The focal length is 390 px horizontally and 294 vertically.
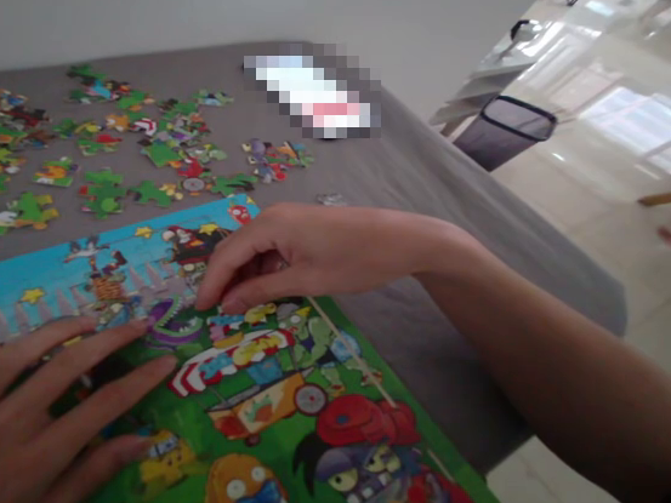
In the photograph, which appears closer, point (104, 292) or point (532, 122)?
point (104, 292)

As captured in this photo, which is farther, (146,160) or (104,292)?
(146,160)

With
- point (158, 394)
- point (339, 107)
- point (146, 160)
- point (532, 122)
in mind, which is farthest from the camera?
point (532, 122)

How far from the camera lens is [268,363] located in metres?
0.251

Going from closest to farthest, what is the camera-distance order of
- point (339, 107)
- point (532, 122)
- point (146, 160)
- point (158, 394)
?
point (158, 394), point (146, 160), point (339, 107), point (532, 122)

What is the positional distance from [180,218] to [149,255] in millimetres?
46

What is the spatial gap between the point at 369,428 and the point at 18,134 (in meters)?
0.364

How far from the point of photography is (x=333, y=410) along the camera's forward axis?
0.825ft

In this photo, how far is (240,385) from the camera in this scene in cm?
24.1

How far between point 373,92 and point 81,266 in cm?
35.8

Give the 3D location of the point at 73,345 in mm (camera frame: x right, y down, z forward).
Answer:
(-125, 60, 181)

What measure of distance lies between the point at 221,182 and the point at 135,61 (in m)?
0.209

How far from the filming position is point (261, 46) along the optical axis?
39.3 centimetres

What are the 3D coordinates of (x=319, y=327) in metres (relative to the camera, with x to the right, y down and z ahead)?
(-0.013, 0.064, 0.274)

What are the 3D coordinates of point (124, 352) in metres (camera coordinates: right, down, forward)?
(-0.121, 0.077, 0.222)

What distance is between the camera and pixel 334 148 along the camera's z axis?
14.20 inches

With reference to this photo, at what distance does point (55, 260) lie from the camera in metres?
0.228

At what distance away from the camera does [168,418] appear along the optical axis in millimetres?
220

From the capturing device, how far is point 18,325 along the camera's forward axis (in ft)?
0.680

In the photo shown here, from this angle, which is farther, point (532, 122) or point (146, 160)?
point (532, 122)

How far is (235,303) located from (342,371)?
0.090 meters

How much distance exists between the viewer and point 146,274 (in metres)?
0.246

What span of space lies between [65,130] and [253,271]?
22.8 cm
